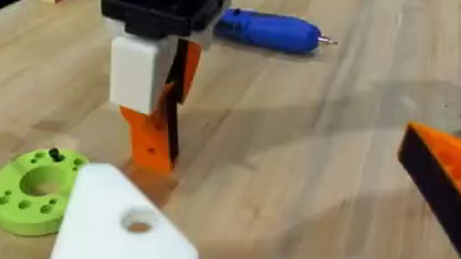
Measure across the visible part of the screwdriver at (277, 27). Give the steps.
Physical size ~ 4.5 cm
Opposite edges: (272, 49), (280, 15)
Size in pixels = sqrt((280 - 272)**2 + (49 - 15)**2) = 35 px
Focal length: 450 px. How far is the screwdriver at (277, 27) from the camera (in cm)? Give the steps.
Depth = focal length * physical size / size in pixels = 450 * 4.5 / 35 = 57.9 cm
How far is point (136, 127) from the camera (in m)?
0.398
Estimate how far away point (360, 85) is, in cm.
54.4
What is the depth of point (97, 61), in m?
0.593
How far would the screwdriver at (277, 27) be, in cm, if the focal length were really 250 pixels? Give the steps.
Depth = focal length * physical size / size in pixels = 250 * 4.5 / 35 = 32.1 cm
